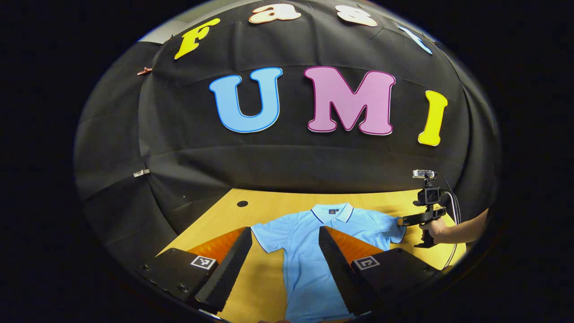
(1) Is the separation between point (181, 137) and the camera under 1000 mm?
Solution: Yes.
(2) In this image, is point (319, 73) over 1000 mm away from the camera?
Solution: No.
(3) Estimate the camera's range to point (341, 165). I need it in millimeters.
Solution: 551 mm.
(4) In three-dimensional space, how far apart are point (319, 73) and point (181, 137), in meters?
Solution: 0.724 m.
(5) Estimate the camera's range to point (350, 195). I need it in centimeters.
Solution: 61.1 cm.
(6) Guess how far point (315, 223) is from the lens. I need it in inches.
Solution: 18.7 in.
